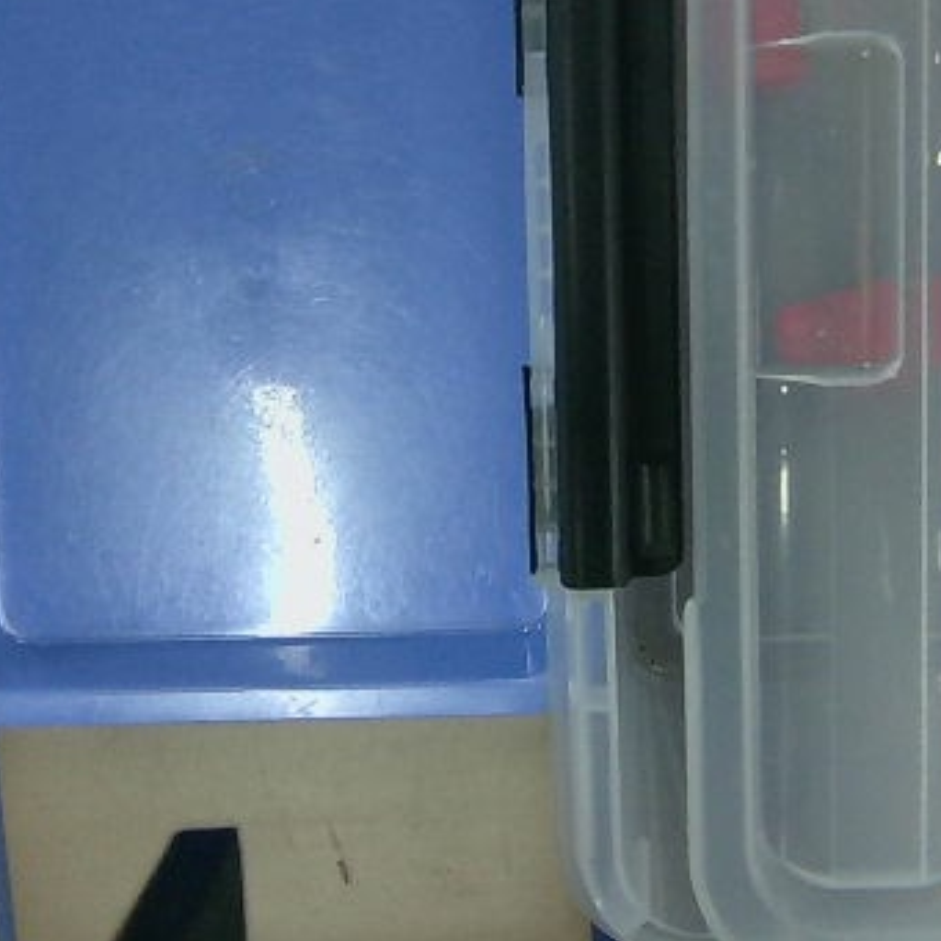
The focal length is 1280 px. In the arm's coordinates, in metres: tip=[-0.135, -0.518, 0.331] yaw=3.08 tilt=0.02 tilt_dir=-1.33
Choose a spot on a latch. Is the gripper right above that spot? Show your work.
Latch: at (613, 219)
Where the gripper would land: (597, 557)
Error right in the picture ≈ 0.005 m
Error up in the picture ≈ 0.082 m
Picture right, in the arm's axes = (cos(yaw), sin(yaw)) = (cos(3.08), sin(3.08)) = (-0.998, 0.062)
Picture up, in the arm's axes = (-sin(yaw), cos(yaw)) = (-0.062, -0.998)
Move = error right × picture right + error up × picture up = 0.005 × (-0.998, 0.062) + 0.082 × (-0.062, -0.998) = (-0.010, -0.082) m
Target = tip + move = (-0.135, -0.518) + (-0.010, -0.082) = (-0.145, -0.600) m
Distance to move = √((-0.010)² + (-0.082)²) = 0.083 m
Lined up (within 0.02 m)? 0.083 ≥ 0.02, so no
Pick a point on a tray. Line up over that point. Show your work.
Tray: at (233, 263)
Where the gripper would land: (597, 557)
Error right in the picture ≈ -0.131 m
Error up in the picture ≈ 0.074 m
Picture right, in the arm's axes = (cos(yaw), sin(yaw)) = (cos(3.08), sin(3.08)) = (-0.998, 0.062)
Picture up, in the arm's axes = (-sin(yaw), cos(yaw)) = (-0.062, -0.998)
Move = error right × picture right + error up × picture up = -0.131 × (-0.998, 0.062) + 0.074 × (-0.062, -0.998) = (0.126, -0.082) m
Target = tip + move = (-0.135, -0.518) + (0.126, -0.082) = (-0.009, -0.600) m
Distance to move = √(0.126² + (-0.082)²) = 0.150 m
Already lined up (within 0.02 m)? 0.150 ≥ 0.02, so no
